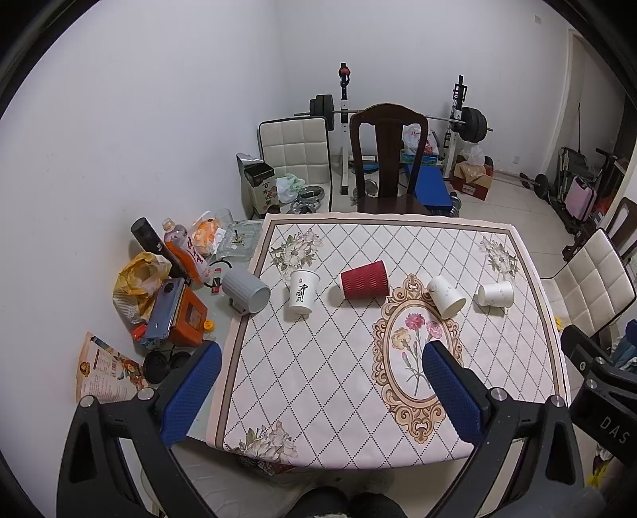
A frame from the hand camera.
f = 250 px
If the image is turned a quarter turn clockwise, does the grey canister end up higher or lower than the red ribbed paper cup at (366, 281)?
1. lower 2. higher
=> 2. higher
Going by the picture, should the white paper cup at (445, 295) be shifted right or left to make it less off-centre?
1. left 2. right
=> 1. left
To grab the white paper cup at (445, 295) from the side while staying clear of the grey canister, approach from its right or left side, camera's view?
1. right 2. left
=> 1. right
